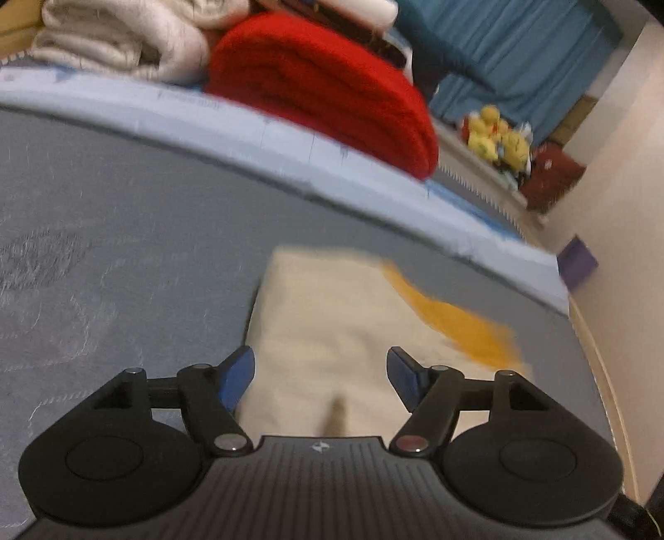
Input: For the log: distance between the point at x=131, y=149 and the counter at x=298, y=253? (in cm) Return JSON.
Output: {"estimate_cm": null}
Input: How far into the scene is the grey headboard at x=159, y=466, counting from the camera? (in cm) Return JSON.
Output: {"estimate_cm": null}
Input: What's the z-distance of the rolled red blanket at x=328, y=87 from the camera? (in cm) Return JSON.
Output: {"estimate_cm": 53.9}
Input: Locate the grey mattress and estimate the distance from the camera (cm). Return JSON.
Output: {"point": [124, 233], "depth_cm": 27.7}
